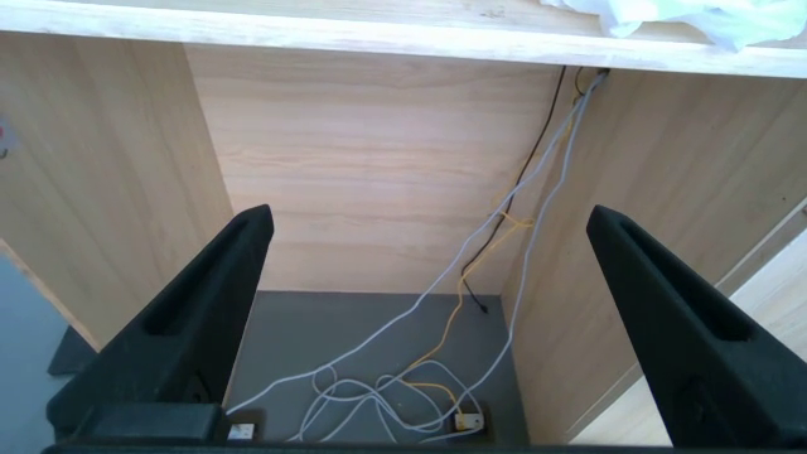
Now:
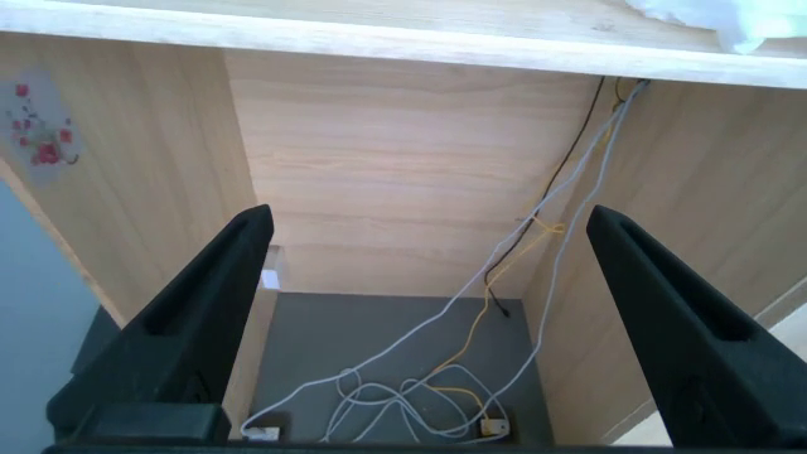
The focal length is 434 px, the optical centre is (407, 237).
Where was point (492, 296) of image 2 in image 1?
[469, 293]
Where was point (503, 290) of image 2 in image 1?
[480, 286]
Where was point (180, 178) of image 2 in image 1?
[136, 175]
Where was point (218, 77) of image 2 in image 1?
[180, 75]
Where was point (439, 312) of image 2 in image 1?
[411, 306]
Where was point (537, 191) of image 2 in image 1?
[507, 185]
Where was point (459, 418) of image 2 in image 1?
[433, 412]
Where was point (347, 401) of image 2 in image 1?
[322, 397]
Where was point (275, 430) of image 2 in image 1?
[249, 427]
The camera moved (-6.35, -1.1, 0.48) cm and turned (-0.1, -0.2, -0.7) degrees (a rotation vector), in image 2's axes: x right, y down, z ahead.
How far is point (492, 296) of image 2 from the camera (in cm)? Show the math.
Same point in image 1: (469, 293)
Lens distortion: small
Corrected for the turn = (469, 293) rotated by (0.1, 0.2, 0.7) degrees = (470, 293)
Parallax in x = 470 - 492 = -22 px
Pixels from centre = 470 - 407 = 63 px
Depth = (focal length * move right - pixels from centre * move ahead) / parallax = (434 * (-6.35) - 63 * 0.48) / (-22) = (-2755.9 - 30.24) / (-22) = -2786.14 / (-22) = 126.6 cm
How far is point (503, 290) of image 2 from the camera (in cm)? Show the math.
Same point in image 1: (480, 286)
Lens distortion: small
Corrected for the turn = (480, 286) rotated by (0.1, 0.2, 0.7) degrees = (481, 286)
Parallax in x = 481 - 503 = -22 px
Pixels from centre = 481 - 407 = 74 px
Depth = (focal length * move right - pixels from centre * move ahead) / parallax = (434 * (-6.35) - 74 * 0.48) / (-22) = (-2755.9 - 35.52) / (-22) = -2791.42 / (-22) = 126.9 cm
